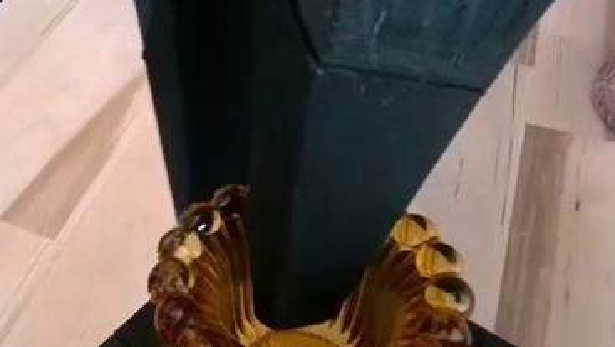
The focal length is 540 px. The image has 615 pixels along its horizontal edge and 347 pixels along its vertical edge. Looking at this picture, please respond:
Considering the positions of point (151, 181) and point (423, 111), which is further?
point (151, 181)

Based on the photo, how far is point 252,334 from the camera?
80mm

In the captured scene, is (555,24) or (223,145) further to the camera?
(555,24)

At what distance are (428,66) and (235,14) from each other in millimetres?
34

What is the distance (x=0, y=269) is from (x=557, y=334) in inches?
8.89

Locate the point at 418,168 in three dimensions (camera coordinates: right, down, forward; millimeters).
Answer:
(14, -1, 71)

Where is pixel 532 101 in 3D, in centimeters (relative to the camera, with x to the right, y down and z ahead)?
(10.9, -3.5, 28.5)

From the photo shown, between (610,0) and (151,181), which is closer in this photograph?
(151,181)

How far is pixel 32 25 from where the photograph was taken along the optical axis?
12.48 inches

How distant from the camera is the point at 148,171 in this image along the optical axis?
0.253 meters

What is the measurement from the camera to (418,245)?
0.255 ft

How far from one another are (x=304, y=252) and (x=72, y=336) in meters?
0.170

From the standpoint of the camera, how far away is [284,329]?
0.079 m

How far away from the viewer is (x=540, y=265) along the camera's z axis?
230 mm

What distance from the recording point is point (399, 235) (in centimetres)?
8.1

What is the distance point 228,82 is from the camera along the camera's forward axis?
0.084 meters

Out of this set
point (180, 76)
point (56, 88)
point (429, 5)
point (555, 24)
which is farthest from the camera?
point (555, 24)

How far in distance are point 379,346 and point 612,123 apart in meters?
0.237

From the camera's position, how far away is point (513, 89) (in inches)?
11.40

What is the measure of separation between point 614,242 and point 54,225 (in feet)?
0.784

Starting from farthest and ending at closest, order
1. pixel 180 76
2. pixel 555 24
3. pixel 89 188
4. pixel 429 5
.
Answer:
pixel 555 24
pixel 89 188
pixel 180 76
pixel 429 5

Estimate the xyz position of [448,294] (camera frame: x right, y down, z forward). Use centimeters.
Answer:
(1.7, 1.5, 7.1)
